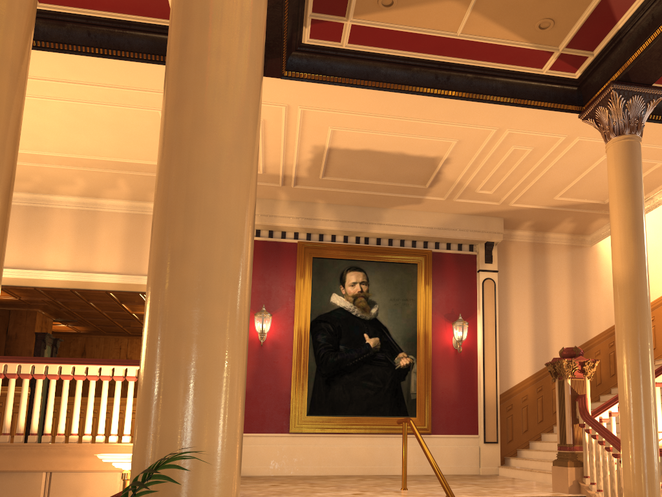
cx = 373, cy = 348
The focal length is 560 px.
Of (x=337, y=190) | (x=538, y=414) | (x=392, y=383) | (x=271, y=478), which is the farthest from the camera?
(x=538, y=414)

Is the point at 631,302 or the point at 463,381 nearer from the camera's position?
the point at 631,302

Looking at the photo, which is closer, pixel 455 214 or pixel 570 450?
pixel 570 450

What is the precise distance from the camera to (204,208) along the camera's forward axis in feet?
6.10

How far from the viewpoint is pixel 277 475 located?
956 cm

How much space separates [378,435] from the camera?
32.8 ft

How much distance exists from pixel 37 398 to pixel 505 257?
8494 mm

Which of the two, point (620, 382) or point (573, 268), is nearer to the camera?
point (620, 382)

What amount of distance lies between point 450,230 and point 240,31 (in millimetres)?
8729

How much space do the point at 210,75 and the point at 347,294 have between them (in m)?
8.36

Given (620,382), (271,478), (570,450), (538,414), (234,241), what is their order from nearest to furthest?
(234,241), (620,382), (570,450), (271,478), (538,414)

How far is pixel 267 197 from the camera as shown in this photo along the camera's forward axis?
9.82m

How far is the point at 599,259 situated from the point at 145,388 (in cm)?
1138

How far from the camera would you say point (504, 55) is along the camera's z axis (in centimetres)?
599

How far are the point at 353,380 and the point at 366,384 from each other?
0.25 metres

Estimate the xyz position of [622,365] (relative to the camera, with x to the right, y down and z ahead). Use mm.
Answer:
(2537, 169, 5752)

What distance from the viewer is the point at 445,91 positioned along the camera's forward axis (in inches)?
245

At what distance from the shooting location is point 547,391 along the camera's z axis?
432 inches

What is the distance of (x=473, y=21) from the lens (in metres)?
5.50

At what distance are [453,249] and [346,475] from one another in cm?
470

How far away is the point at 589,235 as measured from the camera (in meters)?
11.6

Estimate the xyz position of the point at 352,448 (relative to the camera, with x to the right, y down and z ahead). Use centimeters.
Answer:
(-38, 174, 987)

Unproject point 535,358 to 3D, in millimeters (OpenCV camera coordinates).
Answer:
(3155, 198, 11049)
